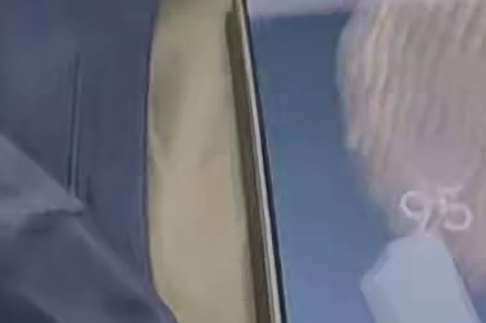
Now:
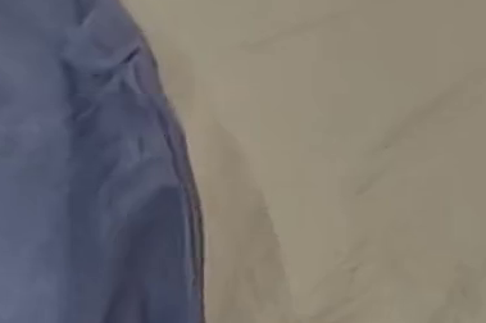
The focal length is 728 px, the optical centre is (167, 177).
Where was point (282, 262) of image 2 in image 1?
out of view
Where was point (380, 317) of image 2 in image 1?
out of view
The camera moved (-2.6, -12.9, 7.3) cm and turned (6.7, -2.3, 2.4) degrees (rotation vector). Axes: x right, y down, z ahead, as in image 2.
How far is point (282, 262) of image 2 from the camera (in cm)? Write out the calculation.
In image 1: out of view, so can't triangulate
Depth by eye ≈ 18.8 cm
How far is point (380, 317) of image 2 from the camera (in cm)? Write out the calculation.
In image 1: out of view, so can't triangulate
Depth by eye ≈ 17.3 cm
